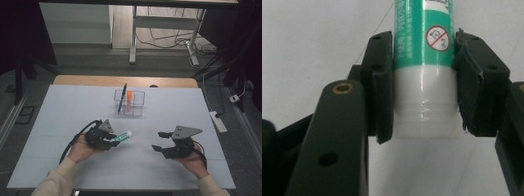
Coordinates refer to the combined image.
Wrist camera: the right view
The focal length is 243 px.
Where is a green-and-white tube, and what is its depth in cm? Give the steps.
Pixel: (422, 9)
Endpoints: (394, 40), (453, 40)
Span in the image = 453 - 394 = 59 px
Actual span ≈ 2.1 cm
Depth = focal length · actual span / span in the image = 243 · 2.1 / 59 = 8.6 cm
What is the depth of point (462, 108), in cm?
8.4
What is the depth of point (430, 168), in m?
0.14
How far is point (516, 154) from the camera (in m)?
0.07
